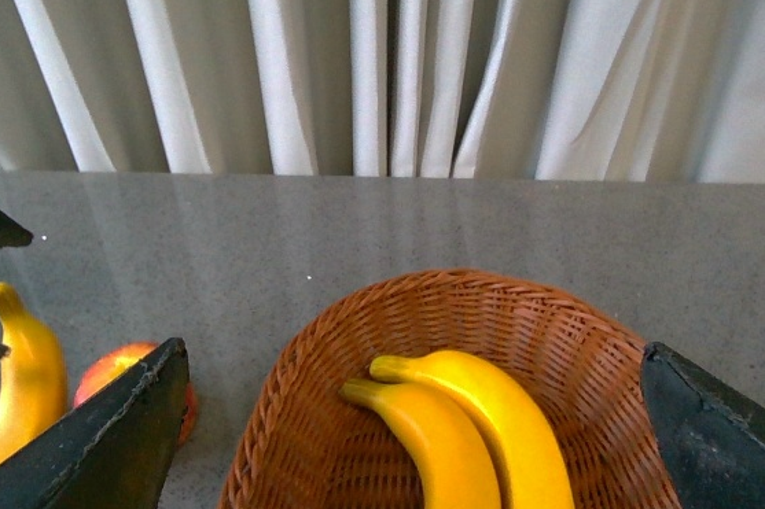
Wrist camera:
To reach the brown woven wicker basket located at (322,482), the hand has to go left.
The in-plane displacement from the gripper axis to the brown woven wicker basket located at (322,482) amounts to 3.5 cm left and 20.7 cm down.
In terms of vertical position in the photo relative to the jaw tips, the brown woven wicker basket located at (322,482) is further down.
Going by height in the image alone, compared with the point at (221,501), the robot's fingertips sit higher.
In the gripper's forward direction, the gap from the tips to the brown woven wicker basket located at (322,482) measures 12.1 cm.
